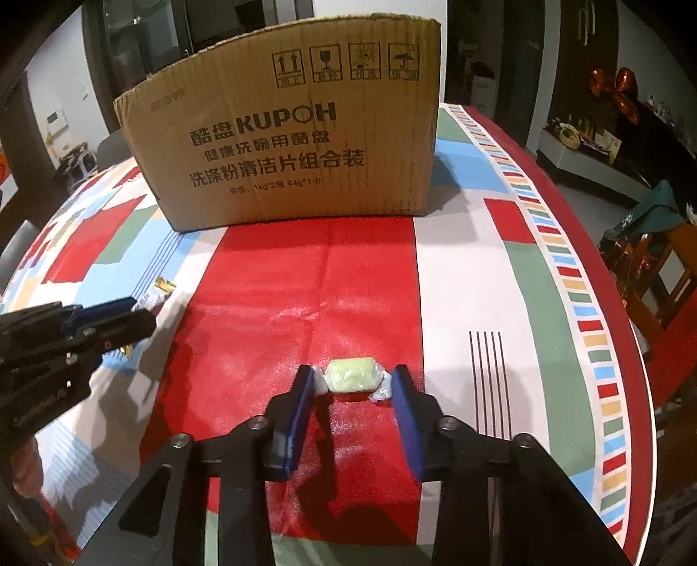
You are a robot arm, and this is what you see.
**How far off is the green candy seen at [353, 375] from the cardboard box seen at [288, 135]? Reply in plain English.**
Straight-line distance, the cardboard box seen at [288, 135] to the green candy seen at [353, 375]: 5.7 in.

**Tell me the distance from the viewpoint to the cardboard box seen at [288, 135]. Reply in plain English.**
Measured from the camera, the cardboard box seen at [288, 135] is 5.6 in away.

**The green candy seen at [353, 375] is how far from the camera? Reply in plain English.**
By my estimate, the green candy seen at [353, 375] is 4.6 in from the camera.

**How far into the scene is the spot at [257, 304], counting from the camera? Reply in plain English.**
The spot at [257, 304] sits 6.4 in from the camera.

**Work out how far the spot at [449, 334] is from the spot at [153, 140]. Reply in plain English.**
The vector from the spot at [449, 334] to the spot at [153, 140] has a length of 9.6 in.

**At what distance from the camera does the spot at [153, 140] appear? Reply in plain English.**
The distance between the camera and the spot at [153, 140] comes out to 5.1 in.

